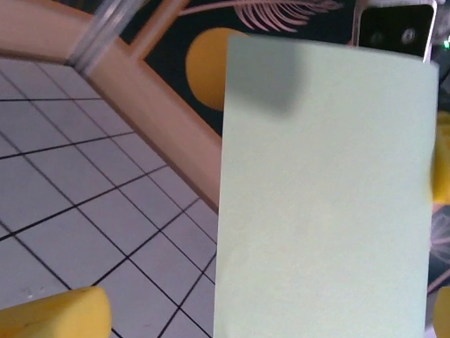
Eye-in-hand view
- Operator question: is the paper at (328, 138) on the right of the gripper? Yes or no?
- Yes.
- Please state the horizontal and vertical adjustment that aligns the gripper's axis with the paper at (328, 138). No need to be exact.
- Right by 2 centimeters, up by 3 centimeters.
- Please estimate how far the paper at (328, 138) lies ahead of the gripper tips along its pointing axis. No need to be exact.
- Roughly 5 centimeters.
